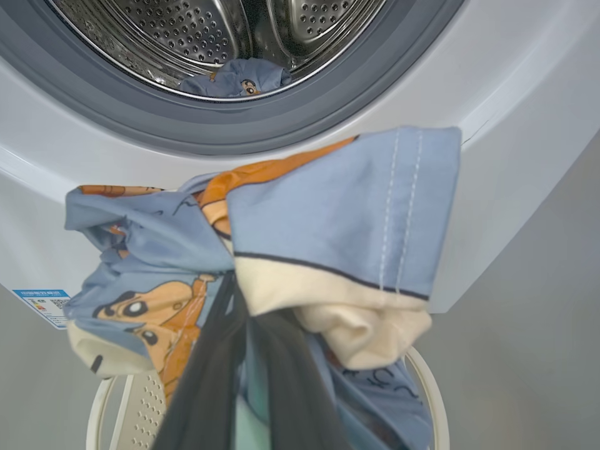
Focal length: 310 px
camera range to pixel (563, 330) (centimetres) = 46.5
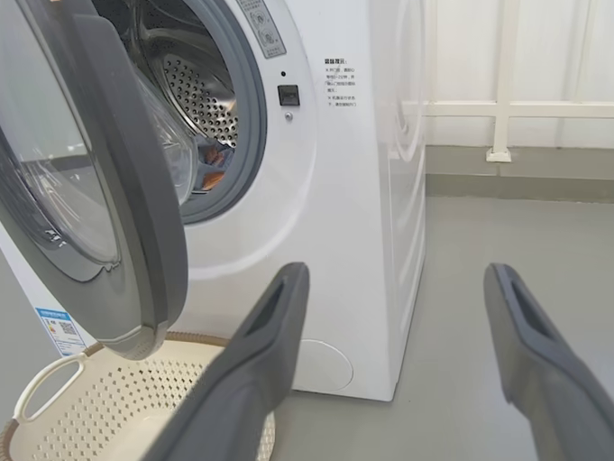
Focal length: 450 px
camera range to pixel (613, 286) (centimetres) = 77.8
